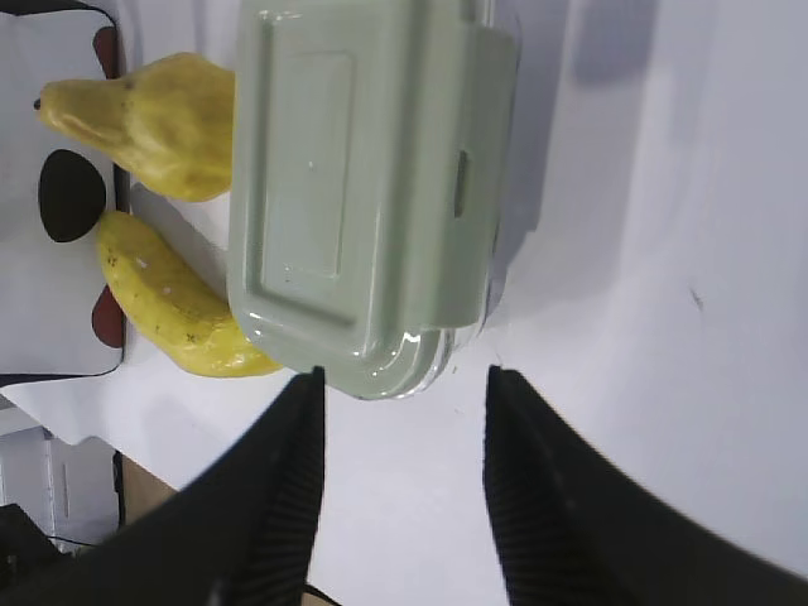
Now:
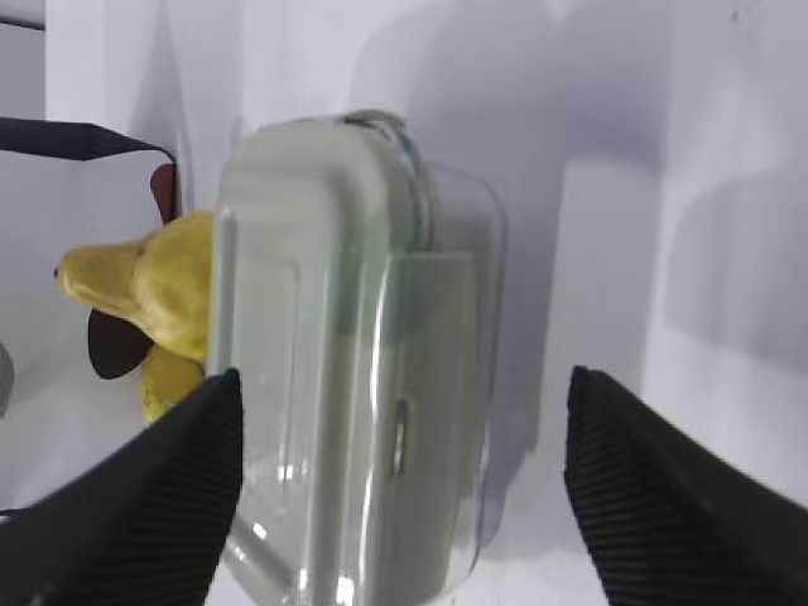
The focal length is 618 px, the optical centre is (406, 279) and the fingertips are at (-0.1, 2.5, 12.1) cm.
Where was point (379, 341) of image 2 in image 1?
[448, 97]
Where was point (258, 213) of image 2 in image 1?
[304, 8]
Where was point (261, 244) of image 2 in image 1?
[306, 40]
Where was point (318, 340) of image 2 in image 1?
[386, 108]
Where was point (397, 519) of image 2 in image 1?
[456, 252]
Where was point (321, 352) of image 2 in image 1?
[389, 118]
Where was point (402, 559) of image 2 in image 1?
[458, 286]
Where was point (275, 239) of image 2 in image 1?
[325, 31]
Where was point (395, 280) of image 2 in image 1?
[464, 44]
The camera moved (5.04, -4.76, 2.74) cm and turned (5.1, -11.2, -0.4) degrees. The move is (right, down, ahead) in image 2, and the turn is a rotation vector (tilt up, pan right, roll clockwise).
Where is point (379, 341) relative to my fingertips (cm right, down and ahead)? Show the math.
Match in image 1: (448, 97)
Lens distortion: small
Without the rotation = (448, 97) rotated by (-5.1, 11.2, 0.4) degrees = (571, 151)
Shift in x = 571 − 379 = 192 px
Pixels from centre = 571 − 406 = 165 px
Depth = (focal length × move right − pixels from centre × move ahead) ÷ shift = (618 × 5.04 − 165 × 2.74) ÷ 192 = (3114.72 − 452.1) ÷ 192 = 2662.62 ÷ 192 = 13.9 cm
Right of the camera = (x − centre x) × depth ÷ focal length = (379 − 406) × 13.9 ÷ 618 = -0.6 cm
Down from the camera = (y − centre y) × depth ÷ focal length = (341 − 279) × 13.9 ÷ 618 = 1.4 cm
Offset = (right, down, depth) − fingertips = (-0.6, 1.4, 13.9) − (-0.1, 2.5, 12.1) = (-0.5, -1.1, 1.8) cm
Between the fingers? no
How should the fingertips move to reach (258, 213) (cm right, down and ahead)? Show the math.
Match in image 1: (304, 8)
Lens distortion: small
Without the rotation = (304, 8) rotated by (-5.1, 11.2, 0.4) degrees = (429, 74)
Shift in x = 429 − 258 = 171 px
Pixels from centre = 429 − 406 = 23 px
Depth = (focal length × move right − pixels from centre × move ahead) ÷ shift = (618 × 5.04 − 23 × 2.74) ÷ 171 = (3114.72 − 63.02) ÷ 171 = 3051.7 ÷ 171 = 17.8 cm
Right of the camera = (x − centre x) × depth ÷ focal length = (258 − 406) × 17.8 ÷ 618 = -4.3 cm
Down from the camera = (y − centre y) × depth ÷ focal length = (213 − 279) × 17.8 ÷ 618 = -1.9 cm
Offset = (right, down, depth) − fingertips = (-4.3, -1.9, 17.8) − (-0.1, 2.5, 12.1) = (-4.2, -4.4, 5.7) cm
Between the fingers? no
